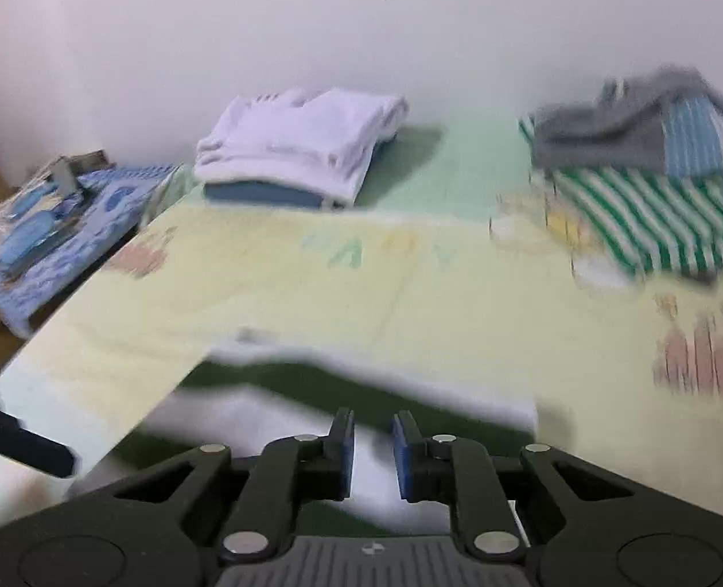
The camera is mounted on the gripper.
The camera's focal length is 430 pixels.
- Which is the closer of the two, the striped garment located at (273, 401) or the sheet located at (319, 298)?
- the striped garment
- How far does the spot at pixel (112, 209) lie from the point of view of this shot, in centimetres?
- around 69.6 cm
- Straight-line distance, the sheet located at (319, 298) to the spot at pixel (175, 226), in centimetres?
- around 29.3 cm
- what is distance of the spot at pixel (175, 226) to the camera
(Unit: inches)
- around 21.2 in
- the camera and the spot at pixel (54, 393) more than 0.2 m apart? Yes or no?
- yes
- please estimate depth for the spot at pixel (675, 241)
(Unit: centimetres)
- around 29.2 cm
